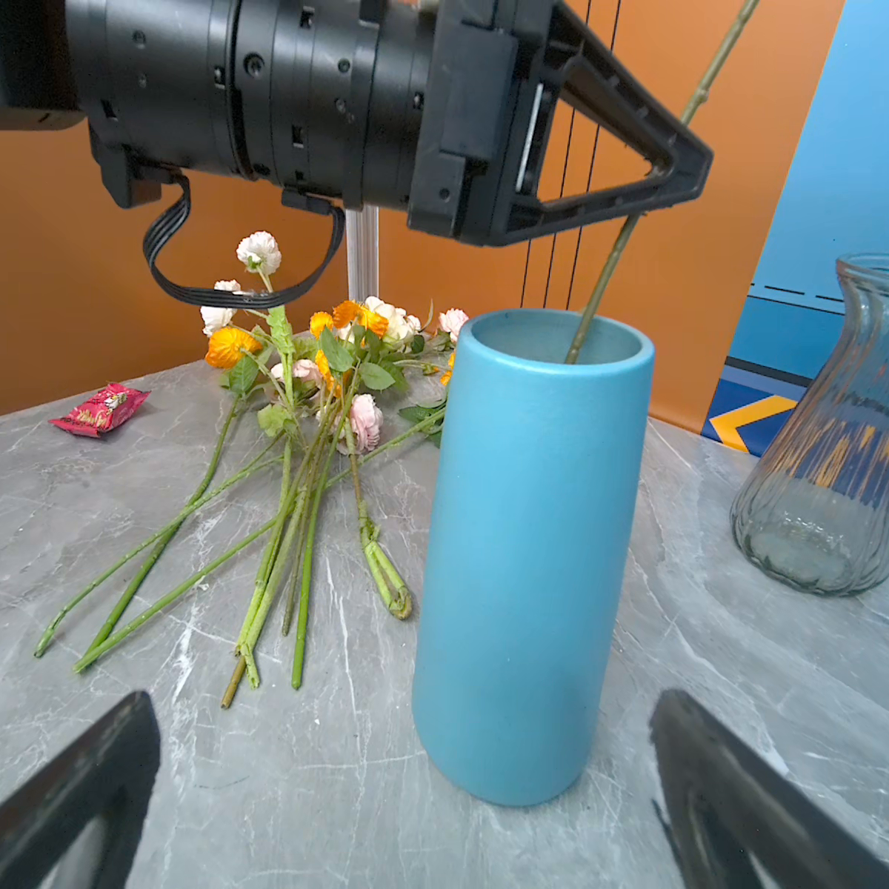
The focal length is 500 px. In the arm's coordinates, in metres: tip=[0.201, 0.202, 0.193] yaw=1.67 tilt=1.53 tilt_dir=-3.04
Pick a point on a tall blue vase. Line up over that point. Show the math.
Tall blue vase: at (535, 554)
Spot straight below the gripper: below the picture
Error right in the picture ~ 0.051 m
Error up in the picture ~ 0.081 m
Picture right, in the arm's axes = (cos(yaw), sin(yaw)) = (cos(1.67), sin(1.67)) = (-0.099, 0.995)
Picture up, in the arm's axes = (-sin(yaw), cos(yaw)) = (-0.995, -0.099)
Move = error right * picture right + error up * picture up = 0.051 * (-0.099, 0.995) + 0.081 * (-0.995, -0.099) = (-0.086, 0.043) m
Target = tip + move = (0.201, 0.202) + (-0.086, 0.043) = (0.115, 0.245) m
Length of the move = sqrt((-0.086)**2 + 0.043**2) = 0.096 m
Lined up before moving (within 0.02 m)? 0.096 >= 0.02, so no
